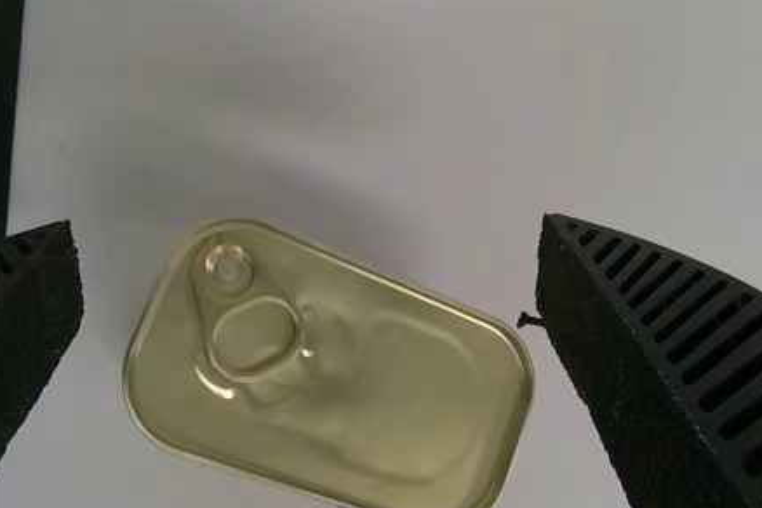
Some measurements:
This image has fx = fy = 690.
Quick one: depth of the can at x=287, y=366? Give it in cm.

20.3

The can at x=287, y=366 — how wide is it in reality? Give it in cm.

6.9

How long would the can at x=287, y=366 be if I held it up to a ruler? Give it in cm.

12.7

